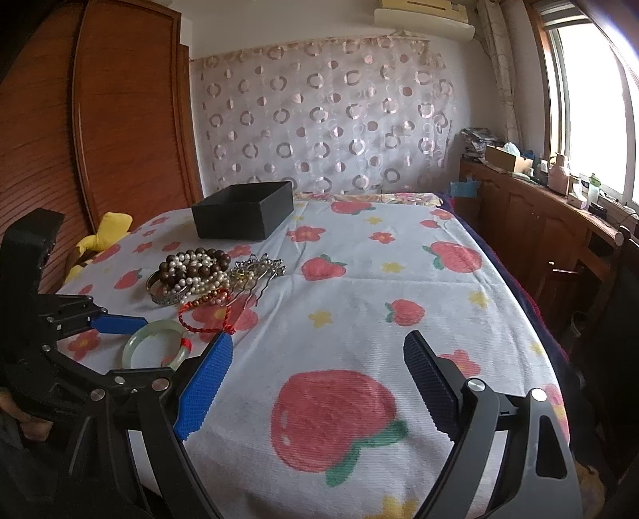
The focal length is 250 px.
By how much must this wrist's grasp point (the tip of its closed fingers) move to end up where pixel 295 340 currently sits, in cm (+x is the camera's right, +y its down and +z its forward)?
(-1.9, 1.9, 5.5)

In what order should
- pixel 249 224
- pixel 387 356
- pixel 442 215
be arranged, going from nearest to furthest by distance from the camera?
pixel 387 356 → pixel 249 224 → pixel 442 215

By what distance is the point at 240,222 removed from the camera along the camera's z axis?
33.0 centimetres

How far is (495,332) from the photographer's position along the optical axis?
0.168m

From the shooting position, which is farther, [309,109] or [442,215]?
[309,109]

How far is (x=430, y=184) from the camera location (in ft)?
6.371

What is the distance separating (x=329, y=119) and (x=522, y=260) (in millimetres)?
1793

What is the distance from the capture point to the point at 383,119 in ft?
5.700

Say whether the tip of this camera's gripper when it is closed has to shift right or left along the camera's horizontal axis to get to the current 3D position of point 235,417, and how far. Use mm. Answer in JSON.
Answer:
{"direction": "left", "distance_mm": 53}

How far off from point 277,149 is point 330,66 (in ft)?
2.951

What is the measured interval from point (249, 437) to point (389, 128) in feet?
7.175

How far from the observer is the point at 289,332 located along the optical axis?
192mm

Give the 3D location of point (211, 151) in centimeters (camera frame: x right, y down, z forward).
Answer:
(-103.3, -113.0, 202.0)

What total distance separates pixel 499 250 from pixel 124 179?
217.1cm

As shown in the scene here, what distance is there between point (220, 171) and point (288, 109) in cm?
87.7

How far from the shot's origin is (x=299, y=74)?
158.9cm

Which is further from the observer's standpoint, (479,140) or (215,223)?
(479,140)

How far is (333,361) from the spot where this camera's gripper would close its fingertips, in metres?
0.047

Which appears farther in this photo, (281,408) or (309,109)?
(309,109)

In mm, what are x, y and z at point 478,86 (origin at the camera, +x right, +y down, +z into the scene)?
(1427, -1637, 1375)

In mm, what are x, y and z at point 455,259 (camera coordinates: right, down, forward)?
(169, -12, 271)

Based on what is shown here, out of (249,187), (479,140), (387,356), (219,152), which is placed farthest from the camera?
(219,152)

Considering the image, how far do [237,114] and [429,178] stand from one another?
71.39 inches

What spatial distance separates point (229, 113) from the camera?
181.5cm

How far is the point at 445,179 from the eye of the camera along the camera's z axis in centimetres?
189.7

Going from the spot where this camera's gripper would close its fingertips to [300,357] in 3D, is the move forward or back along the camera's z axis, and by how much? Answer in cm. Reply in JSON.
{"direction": "forward", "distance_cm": 4.2}

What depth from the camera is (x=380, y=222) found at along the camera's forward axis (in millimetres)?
373
